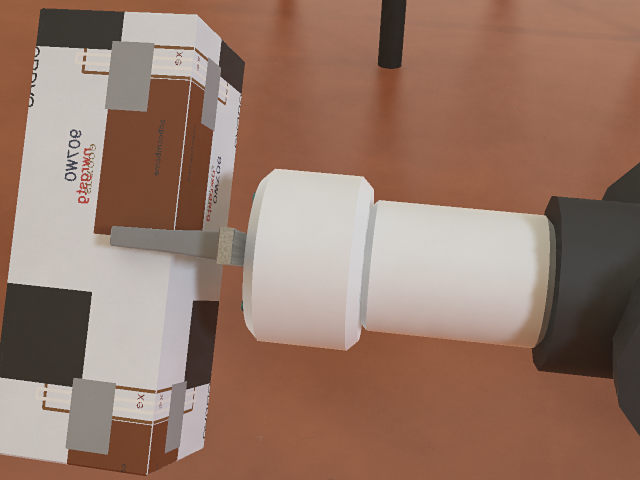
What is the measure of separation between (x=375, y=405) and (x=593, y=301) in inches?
8.57

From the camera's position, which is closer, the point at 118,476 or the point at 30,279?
the point at 30,279

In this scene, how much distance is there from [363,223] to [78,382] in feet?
0.419

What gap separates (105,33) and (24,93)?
62.5 centimetres

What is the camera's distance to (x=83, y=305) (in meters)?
0.354

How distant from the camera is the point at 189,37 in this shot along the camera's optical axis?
1.161 ft

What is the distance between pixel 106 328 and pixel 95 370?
0.017 meters

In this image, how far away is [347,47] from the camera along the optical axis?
1.110 meters

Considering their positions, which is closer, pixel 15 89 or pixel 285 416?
pixel 285 416

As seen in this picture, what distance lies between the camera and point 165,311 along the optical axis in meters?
0.348

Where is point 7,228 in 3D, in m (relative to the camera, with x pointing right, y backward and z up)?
(-0.241, -0.694, 0.009)

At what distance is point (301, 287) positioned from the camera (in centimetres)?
34.6

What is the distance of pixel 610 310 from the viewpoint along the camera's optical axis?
0.335 metres

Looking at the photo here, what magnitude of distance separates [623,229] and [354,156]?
0.500m

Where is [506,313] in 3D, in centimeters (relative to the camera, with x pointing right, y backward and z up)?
(7.2, -34.9, -2.9)

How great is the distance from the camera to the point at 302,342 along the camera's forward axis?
36.7cm

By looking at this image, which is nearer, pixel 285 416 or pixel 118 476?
pixel 118 476

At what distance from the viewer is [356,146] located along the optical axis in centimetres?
85.0

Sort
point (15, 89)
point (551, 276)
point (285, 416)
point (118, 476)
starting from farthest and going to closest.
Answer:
point (15, 89) → point (285, 416) → point (118, 476) → point (551, 276)

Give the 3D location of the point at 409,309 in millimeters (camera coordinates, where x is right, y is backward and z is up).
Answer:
(35, -354, -27)

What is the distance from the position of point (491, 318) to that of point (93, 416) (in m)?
0.160

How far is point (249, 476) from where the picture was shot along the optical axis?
18.67 inches

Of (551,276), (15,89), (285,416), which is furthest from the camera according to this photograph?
(15,89)
